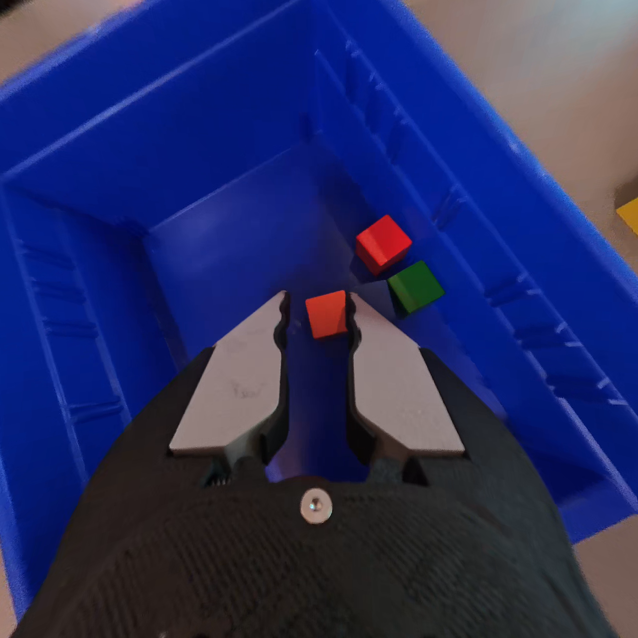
Measured from the camera, the closer of the point at (542, 413) and the point at (477, 563) is the point at (477, 563).
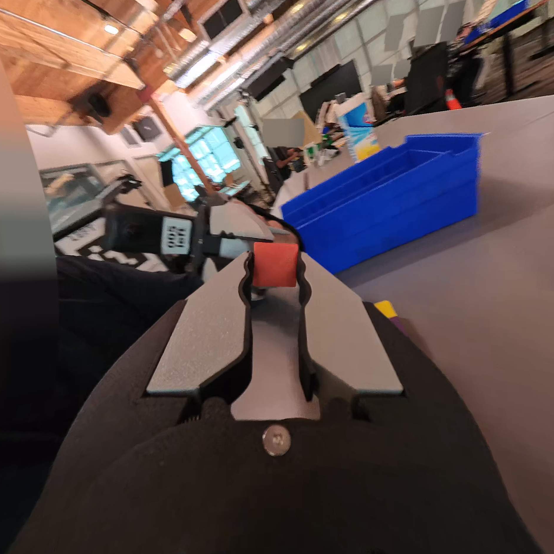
Measured from the camera, the closer of the point at (216, 389) and the point at (513, 473) is the point at (216, 389).
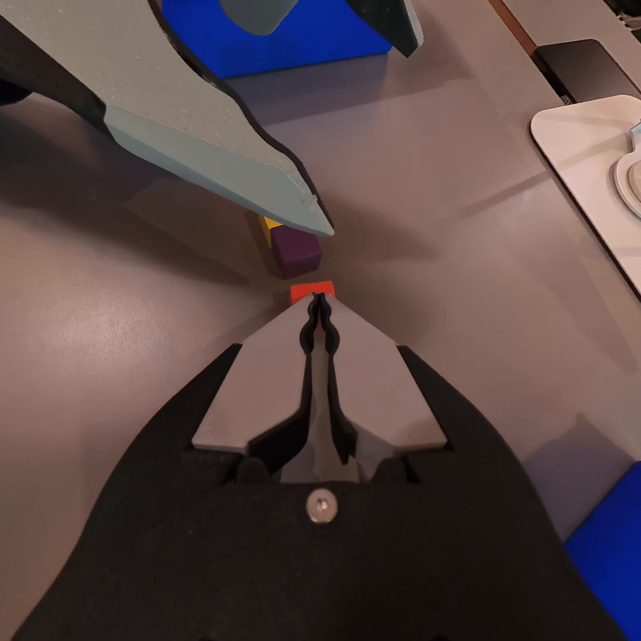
Measured from the camera, the closer of the point at (50, 583) and the point at (227, 26) is the point at (50, 583).
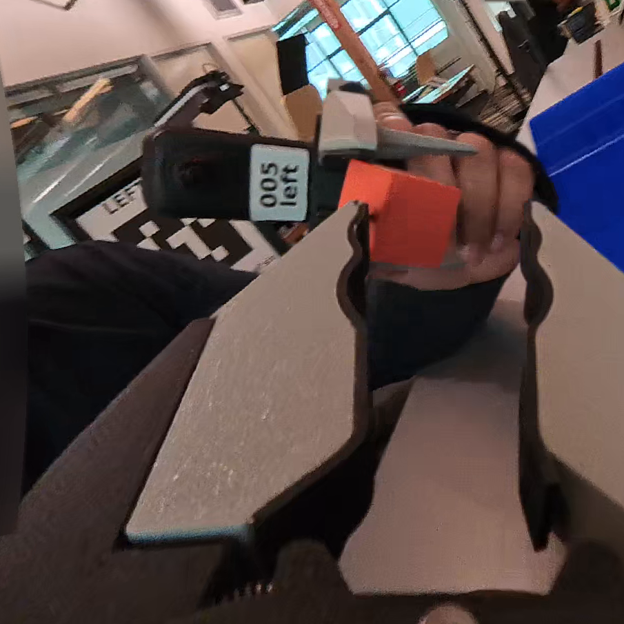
Measured from the camera, the closer of the point at (544, 241) and the point at (293, 157) is the point at (544, 241).
